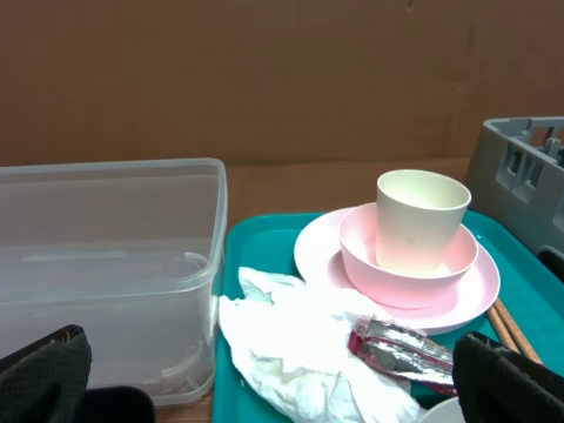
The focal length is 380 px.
Does the camera see the white cup at pixel 422,212 at a greater distance than the point at 351,387? (Y/N)
=> Y
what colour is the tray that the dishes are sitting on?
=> teal green
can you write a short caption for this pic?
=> used dishes and trash on a tray beside a clear bin
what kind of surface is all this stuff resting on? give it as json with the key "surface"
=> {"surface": "brown tabletop"}
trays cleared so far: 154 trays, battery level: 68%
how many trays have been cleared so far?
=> 154 trays
